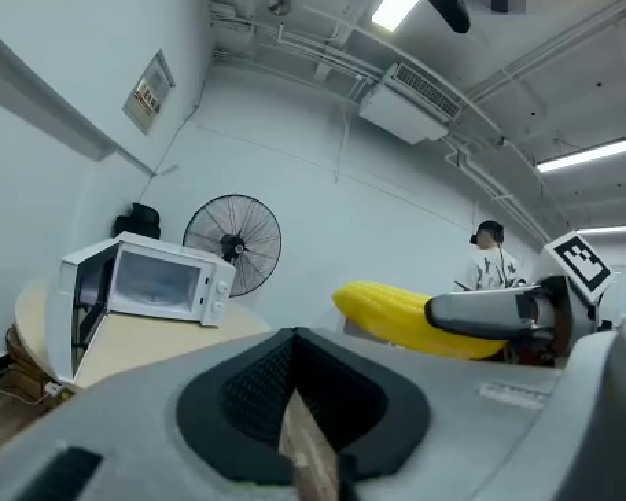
What's the depth of the standing fan located at (232, 243) in this frame? [meters] A rough figure will do. Reply in plain English.
Looks like 1.5 meters.
The surface at (413, 58) — depth? [meters] A rough figure will do. Reply in plain English.
Close to 1.3 meters.
Tell me which of the surface at (433, 87) and the microwave located at (154, 287) sits nearer to the lens. Reply in plain English.
The microwave located at (154, 287) is nearer the lens.
Between the surface at (413, 58) and the standing fan located at (232, 243), how far is it? [meters] A rough figure will do. Reply in plain English.
It comes to 2.2 meters.
does the surface at (239, 147) sit closer to the lens than the surface at (390, 228) does
(Y/N)
Y
Between the surface at (327, 188) and the surface at (448, 240), which is at greater depth? Reply in plain English.
The surface at (448, 240), it's more distant.
How far away does the surface at (240, 74) sit from the point where this was shot? [meters] A rough figure will do. Reply in plain English.
Estimated at 1.8 meters.
what is distance between the microwave located at (154, 287) and the surface at (327, 188)
[meters] A rough figure will do. Reply in plain English.
roughly 1.9 meters
